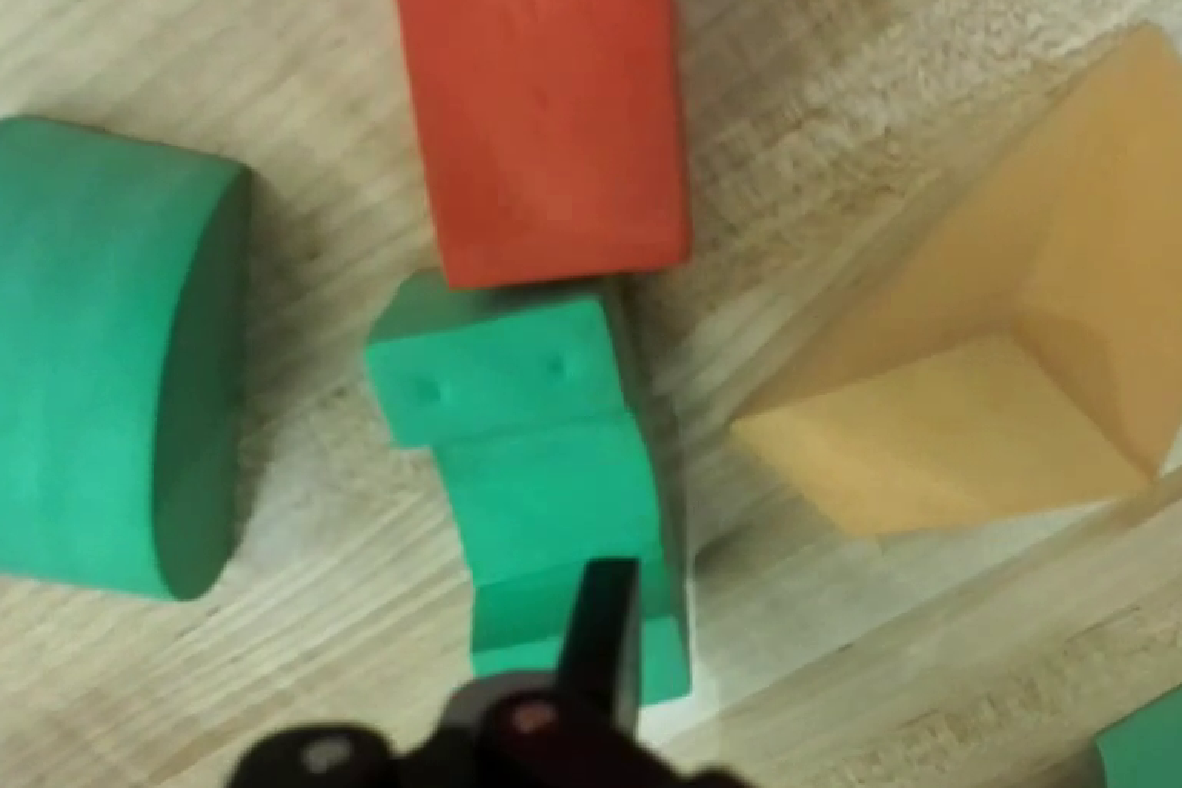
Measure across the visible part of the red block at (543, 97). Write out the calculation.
Physical size ≈ 3.6 cm
Endpoints: (416, 107), (678, 88)
Size in pixels = √((678 - 416)² + (107 - 88)²) = 263 px
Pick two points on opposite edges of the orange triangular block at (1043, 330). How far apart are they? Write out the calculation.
Physical size ≈ 5.5 cm
Endpoints: (939, 223), (1164, 455)
Size in pixels = √((1164 - 939)² + (455 - 223)²) = 323 px
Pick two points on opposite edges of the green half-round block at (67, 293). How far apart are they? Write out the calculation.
Physical size ≈ 7.3 cm
Endpoints: (54, 580), (75, 126)
Size in pixels = √((75 - 54)² + (580 - 126)²) = 454 px
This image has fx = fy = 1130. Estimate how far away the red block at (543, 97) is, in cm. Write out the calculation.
Distance = focal length · physical size / size in pixels = 1130 · 3.6 / 263 = 15.5 cm
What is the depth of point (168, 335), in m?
0.17
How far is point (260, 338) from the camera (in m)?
0.20
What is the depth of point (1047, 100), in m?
0.20
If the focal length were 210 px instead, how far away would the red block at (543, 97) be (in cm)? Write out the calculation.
Distance = focal length · physical size / size in pixels = 210 · 3.6 / 263 = 2.9 cm
